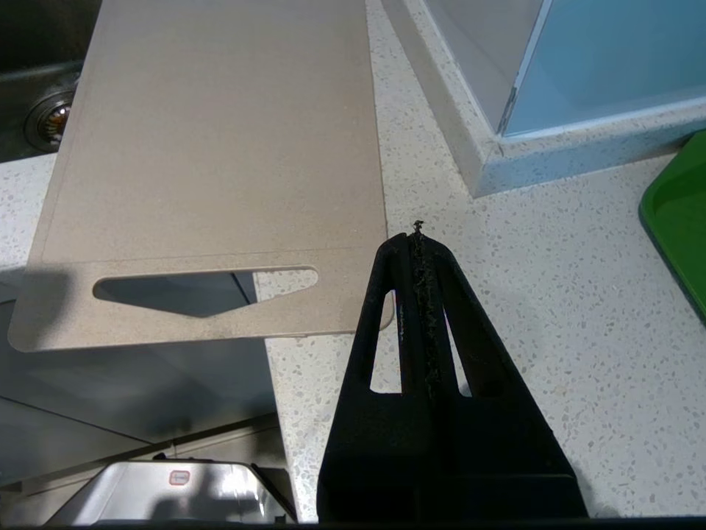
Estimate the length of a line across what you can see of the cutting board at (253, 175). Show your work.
Physical span: about 25.6 cm
Edges: (52, 175), (380, 175)
Span in the image = 380 - 52 = 328 px
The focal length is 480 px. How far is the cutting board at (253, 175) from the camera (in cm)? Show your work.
Distance = focal length * physical span / span in the image = 480 * 25.6 / 328 = 37.5 cm
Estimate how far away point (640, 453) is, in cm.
28.0
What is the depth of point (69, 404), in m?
0.651
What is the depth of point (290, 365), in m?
0.306
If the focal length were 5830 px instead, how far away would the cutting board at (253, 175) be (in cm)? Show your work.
Distance = focal length * physical span / span in the image = 5830 * 25.6 / 328 = 455.0 cm
